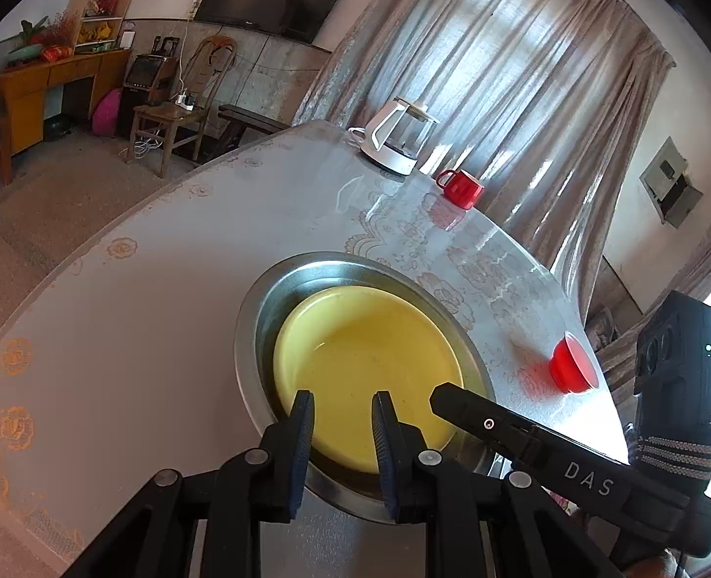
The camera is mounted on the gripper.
| the round steel basin near x=256, y=321/the spot at pixel x=424, y=121 farther from lens | the spot at pixel x=424, y=121 |
| the tabletop near x=149, y=321/the small red cup near x=572, y=365 farther from lens | the small red cup |
| the yellow plastic bowl near x=369, y=350/the spot at pixel x=231, y=407 farther from lens | the yellow plastic bowl near x=369, y=350 |
| the spot at pixel x=440, y=162/the spot at pixel x=521, y=412 farther from lens | the spot at pixel x=440, y=162 |
| the spot at pixel x=352, y=213/the spot at pixel x=233, y=85 farther from lens | the spot at pixel x=233, y=85 |
